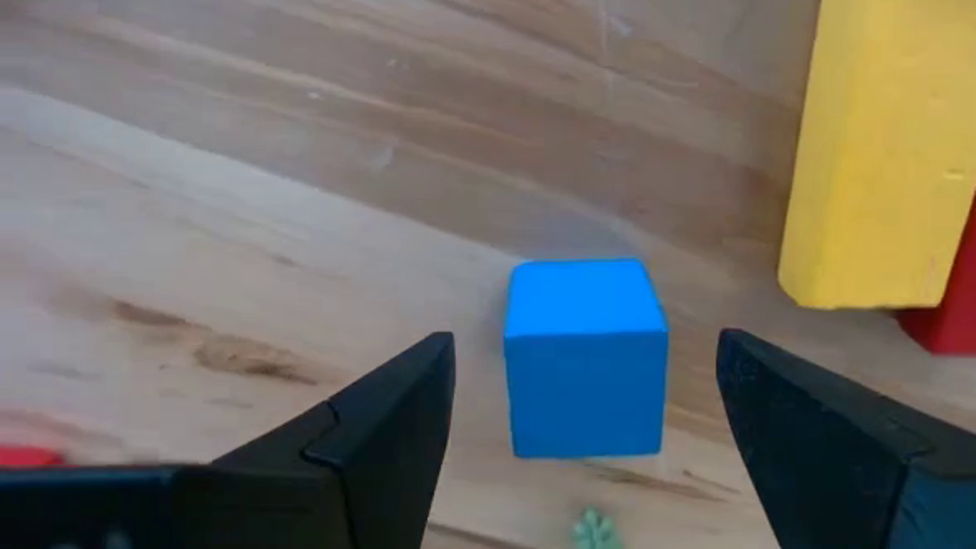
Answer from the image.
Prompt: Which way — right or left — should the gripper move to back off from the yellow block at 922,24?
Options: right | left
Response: left

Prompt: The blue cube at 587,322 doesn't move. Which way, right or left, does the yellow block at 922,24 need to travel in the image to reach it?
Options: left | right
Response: left

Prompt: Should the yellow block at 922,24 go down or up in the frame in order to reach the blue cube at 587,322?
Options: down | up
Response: down

